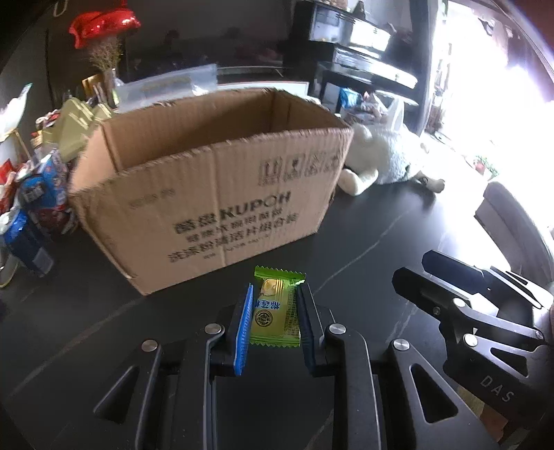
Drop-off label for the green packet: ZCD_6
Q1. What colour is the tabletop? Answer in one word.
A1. Black

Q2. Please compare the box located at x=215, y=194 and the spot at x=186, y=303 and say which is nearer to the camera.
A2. box located at x=215, y=194

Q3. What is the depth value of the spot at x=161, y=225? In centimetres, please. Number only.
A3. 15

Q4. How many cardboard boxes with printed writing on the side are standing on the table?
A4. Just one

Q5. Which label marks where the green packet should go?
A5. The green packet should go to ZCD_6.

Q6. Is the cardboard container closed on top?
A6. No, its top is open.

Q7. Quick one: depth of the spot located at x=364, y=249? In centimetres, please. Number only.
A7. 27

